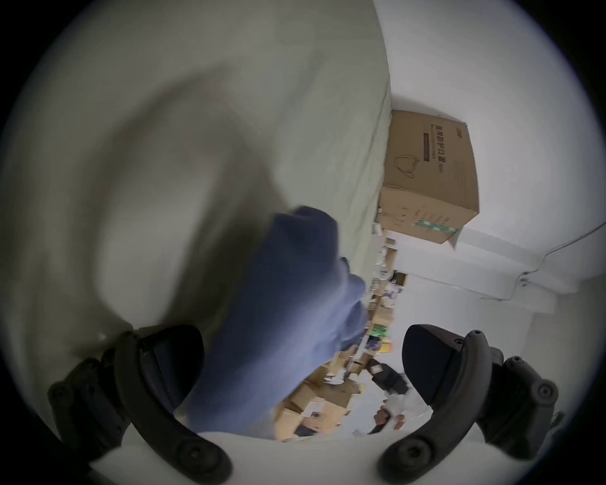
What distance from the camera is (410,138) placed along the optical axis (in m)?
0.733

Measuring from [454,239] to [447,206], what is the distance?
28.1 cm

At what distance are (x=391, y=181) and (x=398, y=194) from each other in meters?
0.068

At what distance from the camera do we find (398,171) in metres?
0.710

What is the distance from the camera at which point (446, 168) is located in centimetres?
63.7

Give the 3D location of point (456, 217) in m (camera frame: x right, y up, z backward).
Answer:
(0.708, 0.121, -0.627)

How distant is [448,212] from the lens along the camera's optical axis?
0.636m

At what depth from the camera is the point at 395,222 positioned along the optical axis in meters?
0.936

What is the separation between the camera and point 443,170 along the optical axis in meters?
0.640

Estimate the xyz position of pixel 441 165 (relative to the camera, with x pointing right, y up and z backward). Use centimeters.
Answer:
(67.2, 37.9, -64.8)

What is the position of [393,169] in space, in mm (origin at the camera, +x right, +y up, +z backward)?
(416, 342, -720)

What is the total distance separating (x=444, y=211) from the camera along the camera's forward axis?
0.650m

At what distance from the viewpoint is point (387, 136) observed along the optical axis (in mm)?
751

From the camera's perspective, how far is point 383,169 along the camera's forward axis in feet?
2.393

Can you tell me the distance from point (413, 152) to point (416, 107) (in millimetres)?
355
